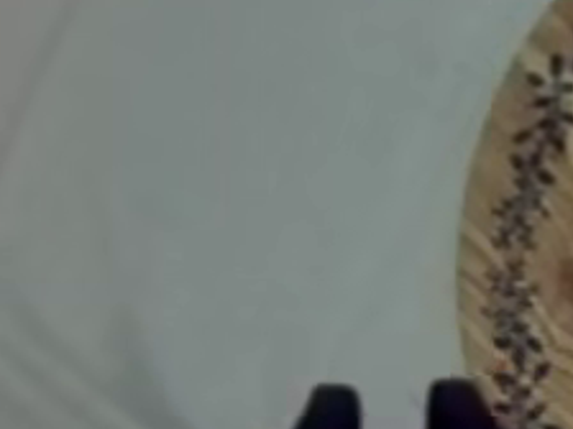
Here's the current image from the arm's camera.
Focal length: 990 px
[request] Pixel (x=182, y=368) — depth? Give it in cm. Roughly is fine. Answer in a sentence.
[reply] In this image, the depth of pixel (x=182, y=368) is roughly 50 centimetres.
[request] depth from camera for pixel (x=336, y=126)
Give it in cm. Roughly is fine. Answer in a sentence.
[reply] Looking through the camera, pixel (x=336, y=126) is about 48 centimetres away.
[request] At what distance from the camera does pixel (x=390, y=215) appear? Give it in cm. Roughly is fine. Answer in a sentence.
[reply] From the viewpoint of this photo, pixel (x=390, y=215) is 45 centimetres away.
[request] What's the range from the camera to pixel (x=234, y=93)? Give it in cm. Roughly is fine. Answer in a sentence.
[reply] Seen from the camera, pixel (x=234, y=93) lies at a depth of 51 centimetres.
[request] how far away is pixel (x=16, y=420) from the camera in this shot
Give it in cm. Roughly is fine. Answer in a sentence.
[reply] Pixel (x=16, y=420) is at a depth of 54 centimetres.
